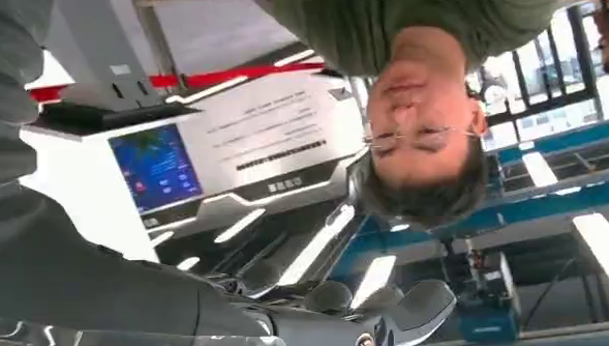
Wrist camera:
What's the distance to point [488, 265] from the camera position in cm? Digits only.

195

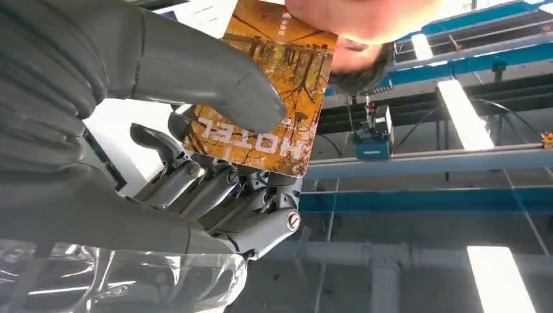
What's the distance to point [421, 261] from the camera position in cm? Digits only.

185

